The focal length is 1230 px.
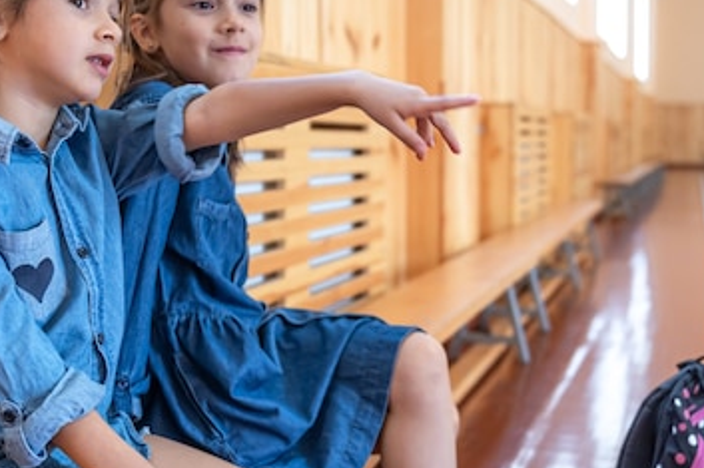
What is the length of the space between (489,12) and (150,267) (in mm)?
5137

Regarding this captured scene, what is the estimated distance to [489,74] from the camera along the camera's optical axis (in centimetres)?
678

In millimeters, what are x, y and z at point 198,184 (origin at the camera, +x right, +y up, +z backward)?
(-231, 74, -1860)

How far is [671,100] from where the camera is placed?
23223 millimetres

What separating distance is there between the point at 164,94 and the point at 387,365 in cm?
51

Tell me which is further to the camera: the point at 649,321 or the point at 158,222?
the point at 649,321

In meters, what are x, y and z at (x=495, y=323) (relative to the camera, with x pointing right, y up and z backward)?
(0.66, -0.41, -5.60)

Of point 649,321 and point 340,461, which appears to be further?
point 649,321

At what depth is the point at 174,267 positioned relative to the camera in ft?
6.12

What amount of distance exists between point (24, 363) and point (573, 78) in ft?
34.7

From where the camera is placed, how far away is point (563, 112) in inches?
342

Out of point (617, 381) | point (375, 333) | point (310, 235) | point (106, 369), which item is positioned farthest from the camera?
point (617, 381)

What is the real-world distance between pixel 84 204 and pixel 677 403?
109 cm

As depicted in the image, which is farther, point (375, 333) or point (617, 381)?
point (617, 381)

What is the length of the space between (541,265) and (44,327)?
5.93 meters

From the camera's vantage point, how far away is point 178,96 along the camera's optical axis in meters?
1.64

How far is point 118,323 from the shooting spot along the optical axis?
1626 millimetres

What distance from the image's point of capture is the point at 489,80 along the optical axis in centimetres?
678

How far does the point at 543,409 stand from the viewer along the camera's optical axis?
159 inches

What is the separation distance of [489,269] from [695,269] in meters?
3.52

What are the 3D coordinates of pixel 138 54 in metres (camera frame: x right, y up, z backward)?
(-0.34, 0.29, -2.00)

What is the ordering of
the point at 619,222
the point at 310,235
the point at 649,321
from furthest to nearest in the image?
the point at 619,222 > the point at 649,321 > the point at 310,235

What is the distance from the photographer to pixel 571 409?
4036 mm
